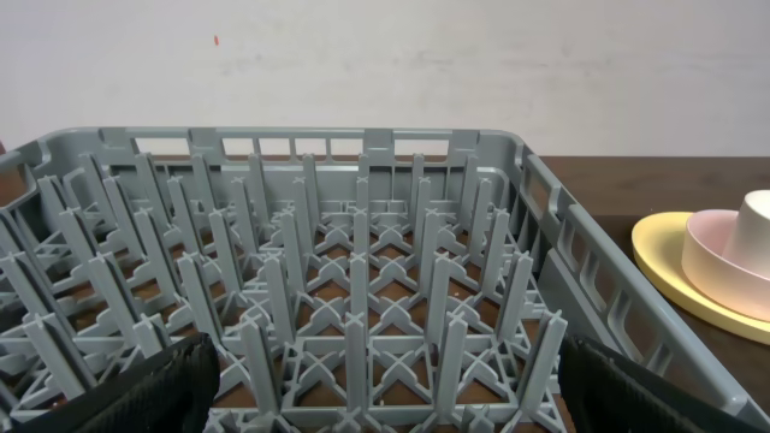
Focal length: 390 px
**Quick check: fingertips to the white cup, along the approach axis, how far in cm? Round it. Number only.**
20

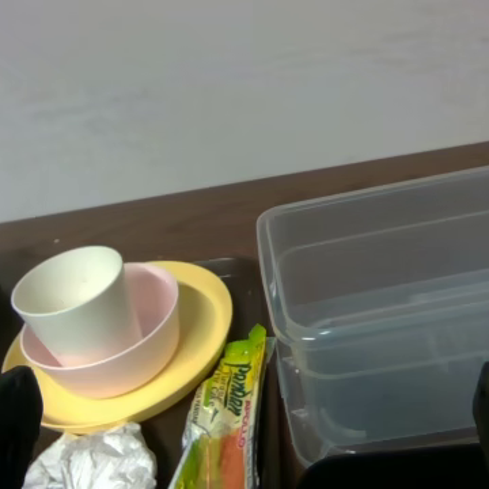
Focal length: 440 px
**Quick check: fingertips to the white cup, along the approach axis, how far in cm? Round it. Number only.**
16

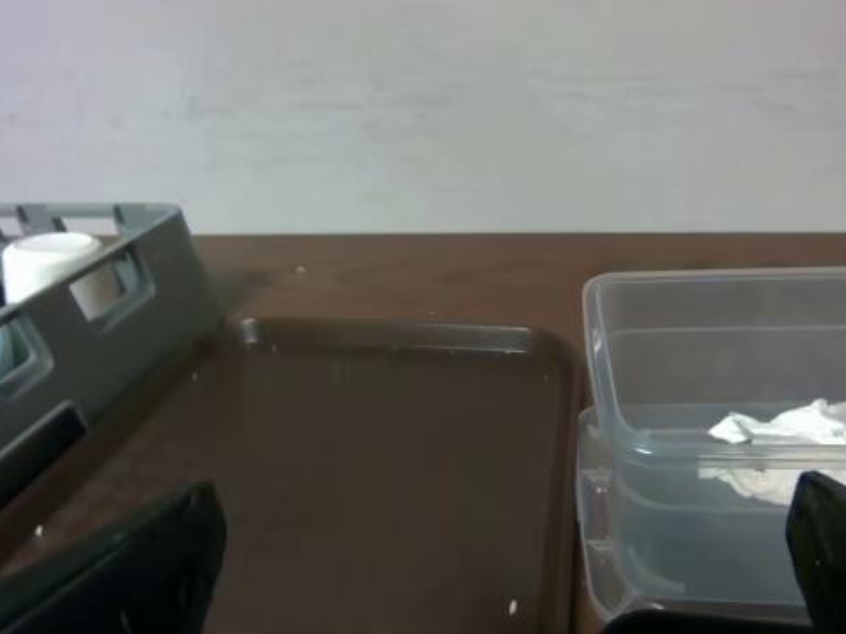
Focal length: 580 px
**Quick check: fingertips to the tray at <376, 434>, along the approach axis, how far in cm? Round it. Number only.**
22

